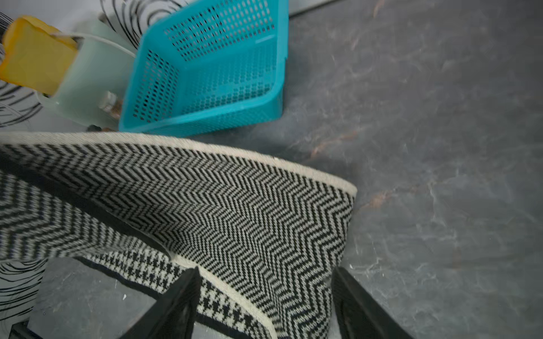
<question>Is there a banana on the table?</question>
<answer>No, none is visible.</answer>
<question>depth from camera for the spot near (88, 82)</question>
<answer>approximately 0.432 m</answer>
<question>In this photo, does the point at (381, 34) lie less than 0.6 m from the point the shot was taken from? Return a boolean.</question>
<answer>true</answer>
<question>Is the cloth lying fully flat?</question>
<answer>The cloth is partly raised and folded over rather than lying fully flat.</answer>
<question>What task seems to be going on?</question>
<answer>The gripper seems to be handling or folding a patterned cloth.</answer>
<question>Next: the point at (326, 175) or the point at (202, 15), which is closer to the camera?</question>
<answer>the point at (326, 175)</answer>
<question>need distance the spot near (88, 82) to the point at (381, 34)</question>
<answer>approximately 0.615 m</answer>
